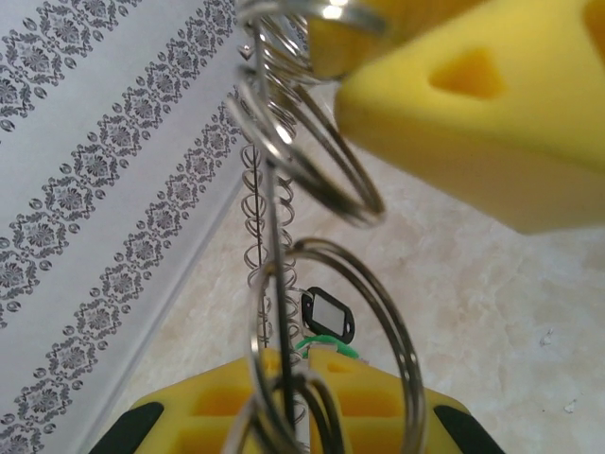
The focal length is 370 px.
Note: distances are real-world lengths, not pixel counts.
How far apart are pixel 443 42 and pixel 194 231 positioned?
65.2 cm

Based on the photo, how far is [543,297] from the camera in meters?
0.323

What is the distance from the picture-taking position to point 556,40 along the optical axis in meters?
0.032

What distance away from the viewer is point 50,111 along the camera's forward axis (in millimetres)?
483

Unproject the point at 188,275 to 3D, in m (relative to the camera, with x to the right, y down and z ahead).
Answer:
(-0.179, 0.076, 0.617)

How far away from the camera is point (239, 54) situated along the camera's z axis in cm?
71.4

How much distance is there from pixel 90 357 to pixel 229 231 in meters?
0.276

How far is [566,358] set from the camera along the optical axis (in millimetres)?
290

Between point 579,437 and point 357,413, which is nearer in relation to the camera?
point 357,413

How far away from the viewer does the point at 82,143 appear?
51.5 cm

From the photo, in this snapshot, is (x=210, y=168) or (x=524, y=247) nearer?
(x=524, y=247)

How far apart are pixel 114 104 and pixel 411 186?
44.1 centimetres

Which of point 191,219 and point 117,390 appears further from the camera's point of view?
point 191,219

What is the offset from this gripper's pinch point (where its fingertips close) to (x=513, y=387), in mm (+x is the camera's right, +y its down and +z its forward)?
(175, 93, 204)

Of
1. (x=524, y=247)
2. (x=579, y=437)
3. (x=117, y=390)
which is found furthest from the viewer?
(x=117, y=390)

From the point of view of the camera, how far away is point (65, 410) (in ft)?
1.685

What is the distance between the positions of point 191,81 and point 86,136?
8.18 inches

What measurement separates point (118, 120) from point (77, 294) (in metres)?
0.260

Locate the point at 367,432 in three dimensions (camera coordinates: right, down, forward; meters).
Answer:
(0.011, 0.032, 0.059)

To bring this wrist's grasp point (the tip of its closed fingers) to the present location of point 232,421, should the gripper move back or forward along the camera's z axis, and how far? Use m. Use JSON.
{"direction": "back", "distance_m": 0.034}

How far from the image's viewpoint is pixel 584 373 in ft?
0.918

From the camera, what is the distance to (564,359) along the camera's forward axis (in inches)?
11.43

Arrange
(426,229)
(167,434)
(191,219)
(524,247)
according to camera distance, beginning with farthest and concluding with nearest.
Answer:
(191,219), (426,229), (524,247), (167,434)

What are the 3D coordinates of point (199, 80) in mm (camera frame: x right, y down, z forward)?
(-170, -263, 653)

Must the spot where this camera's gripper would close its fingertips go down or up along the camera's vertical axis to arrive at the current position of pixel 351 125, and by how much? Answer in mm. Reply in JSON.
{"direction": "up", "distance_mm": 47}

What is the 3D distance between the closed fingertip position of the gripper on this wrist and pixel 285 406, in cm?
2.8

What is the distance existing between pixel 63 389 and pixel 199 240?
292mm
